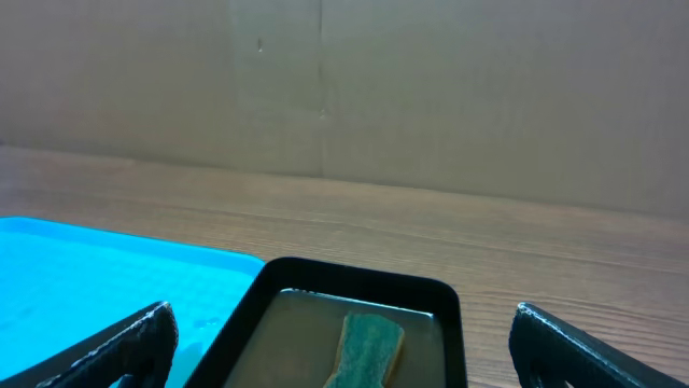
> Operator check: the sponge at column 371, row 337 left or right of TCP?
right
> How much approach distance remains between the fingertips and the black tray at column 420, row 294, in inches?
7.7 inches
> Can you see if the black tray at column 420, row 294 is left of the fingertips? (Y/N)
N
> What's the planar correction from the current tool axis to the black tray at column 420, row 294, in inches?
right by 3.0 inches, down by 6.3 inches
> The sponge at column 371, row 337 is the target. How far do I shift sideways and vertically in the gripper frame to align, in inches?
right by 1.0 inches, down by 6.2 inches
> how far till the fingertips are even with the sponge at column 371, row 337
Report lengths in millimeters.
141 millimeters
